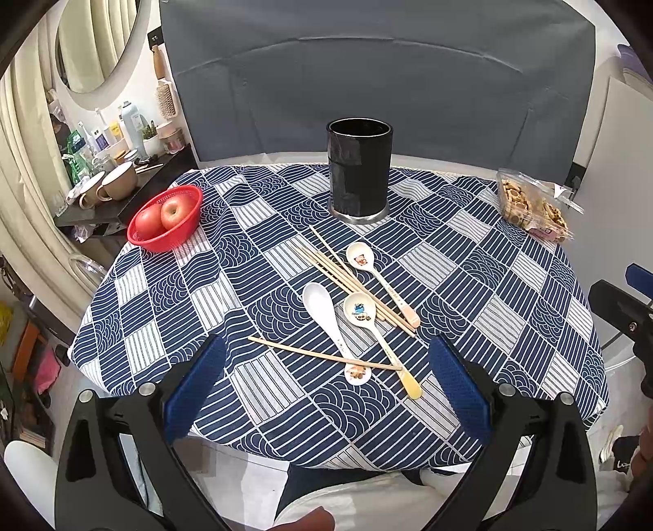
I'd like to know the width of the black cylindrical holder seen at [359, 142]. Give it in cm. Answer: 9.7 centimetres
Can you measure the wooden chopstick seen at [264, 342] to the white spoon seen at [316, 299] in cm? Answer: 8.6 centimetres
